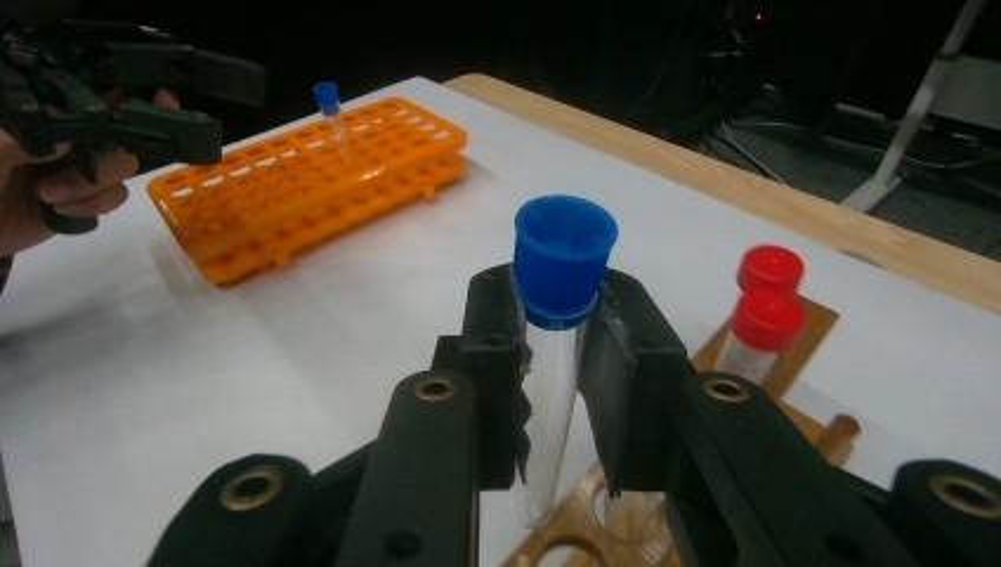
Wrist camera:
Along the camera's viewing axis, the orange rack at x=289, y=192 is 0.394m out.
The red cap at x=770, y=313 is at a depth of 0.163m.
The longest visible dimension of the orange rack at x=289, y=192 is 0.237m.
